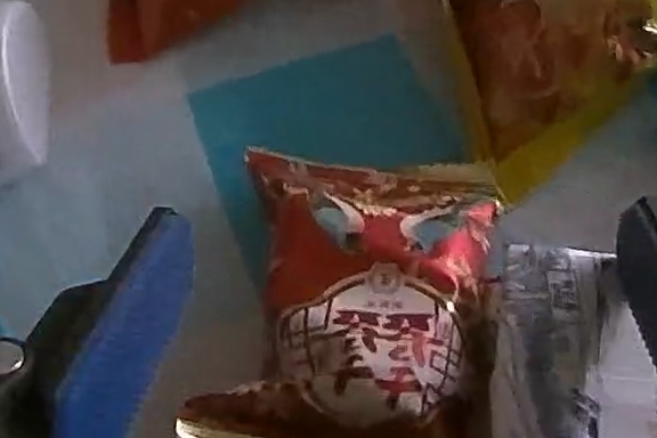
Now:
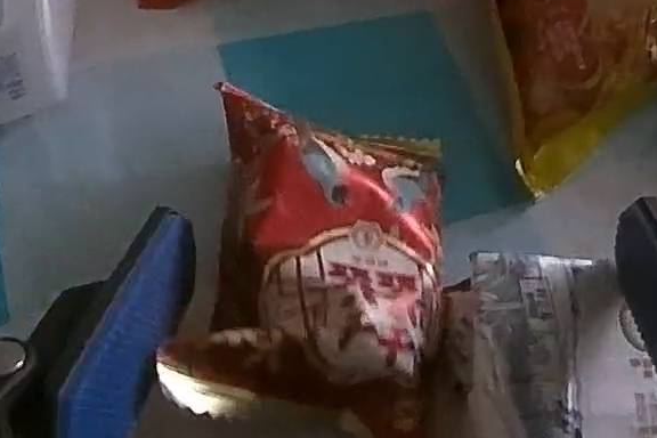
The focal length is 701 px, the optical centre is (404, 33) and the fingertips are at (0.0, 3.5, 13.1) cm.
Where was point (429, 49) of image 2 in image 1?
[395, 72]
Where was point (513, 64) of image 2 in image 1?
[475, 78]
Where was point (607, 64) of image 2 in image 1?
[565, 70]
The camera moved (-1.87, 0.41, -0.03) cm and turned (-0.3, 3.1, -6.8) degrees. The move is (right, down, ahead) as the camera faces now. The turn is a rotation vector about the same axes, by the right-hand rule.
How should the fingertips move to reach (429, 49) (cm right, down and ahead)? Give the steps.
Same point in image 1: (395, 72)
Lens distortion: small
Without the rotation = (395, 72) rotated by (0.3, -3.1, 6.8) degrees = (353, 65)
Shift in x = 353 - 429 = -76 px
Pixels from centre = 353 - 404 = -51 px
Depth = (focal length * move right - pixels from centre * move ahead) / shift = (701 * (-1.87) - (-51) * (-0.03)) / (-76) = (-1310.87 - 1.53) / (-76) = -1312.4 / (-76) = 17.3 cm
Right of the camera = (x - centre x) * depth / focal length = (429 - 404) * 17.3 / 701 = 0.6 cm
Down from the camera = (y - centre y) * depth / focal length = (49 - 33) * 17.3 / 701 = 0.4 cm
Offset = (right, down, depth) - fingertips = (0.6, 0.4, 17.3) - (0.0, 3.5, 13.1) = (0.6, -3.1, 4.2) cm
Between the fingers? no
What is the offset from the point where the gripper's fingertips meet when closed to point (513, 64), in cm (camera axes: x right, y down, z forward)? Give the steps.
Same point in image 1: (475, 78)
Lens distortion: small
Without the rotation = (475, 78) rotated by (0.3, -3.1, 6.8) degrees = (431, 80)
Shift in x = 431 - 513 = -82 px
Pixels from centre = 431 - 404 = 27 px
Depth = (focal length * move right - pixels from centre * move ahead) / shift = (701 * (-1.87) - 27 * (-0.03)) / (-82) = (-1310.87 - (-0.81)) / (-82) = -1310.06 / (-82) = 16.0 cm
Right of the camera = (x - centre x) * depth / focal length = (513 - 404) * 16.0 / 701 = 2.5 cm
Down from the camera = (y - centre y) * depth / focal length = (64 - 33) * 16.0 / 701 = 0.7 cm
Offset = (right, down, depth) - fingertips = (2.5, 0.7, 16.0) - (0.0, 3.5, 13.1) = (2.5, -2.8, 2.9) cm
Between the fingers? no
